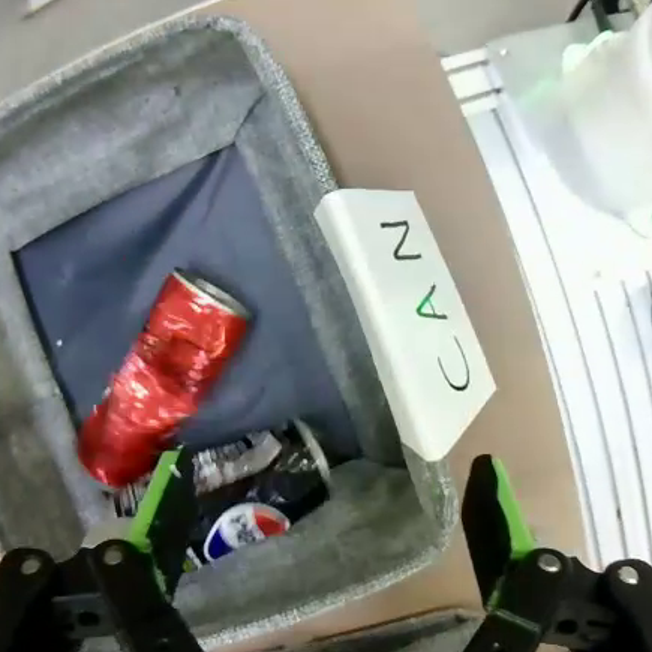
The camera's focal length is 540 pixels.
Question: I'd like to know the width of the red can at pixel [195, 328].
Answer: around 4.6 centimetres

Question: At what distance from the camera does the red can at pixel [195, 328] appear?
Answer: around 26.7 centimetres

